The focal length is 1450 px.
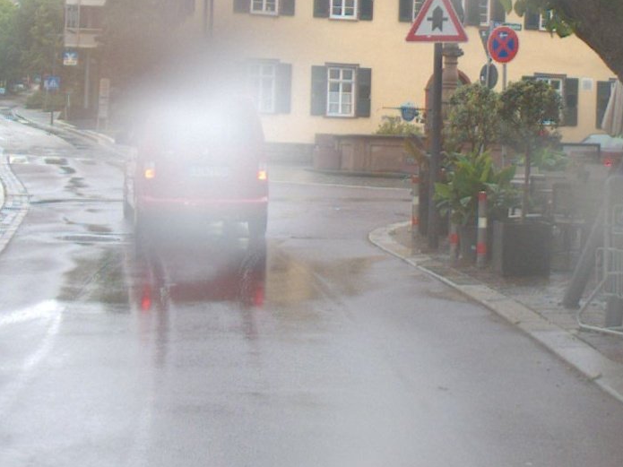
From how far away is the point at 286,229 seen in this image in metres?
20.1

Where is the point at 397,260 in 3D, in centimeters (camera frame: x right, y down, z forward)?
(96, 28, 1611)

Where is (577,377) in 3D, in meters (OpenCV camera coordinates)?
(1.65, 0.85, 9.02)

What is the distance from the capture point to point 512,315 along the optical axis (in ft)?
38.4

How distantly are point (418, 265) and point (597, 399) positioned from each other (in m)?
7.44

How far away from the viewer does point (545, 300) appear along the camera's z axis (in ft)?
40.8

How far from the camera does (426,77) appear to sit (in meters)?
47.9

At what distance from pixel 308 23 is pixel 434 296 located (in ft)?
114

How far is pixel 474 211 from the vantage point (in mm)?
16252

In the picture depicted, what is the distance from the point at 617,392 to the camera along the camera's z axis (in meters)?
8.59

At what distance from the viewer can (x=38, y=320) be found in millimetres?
11149

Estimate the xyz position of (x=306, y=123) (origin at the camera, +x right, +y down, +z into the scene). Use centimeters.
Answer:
(-16, -345, 4727)

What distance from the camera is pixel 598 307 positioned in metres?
12.1

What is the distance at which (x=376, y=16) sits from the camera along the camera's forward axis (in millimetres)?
47496
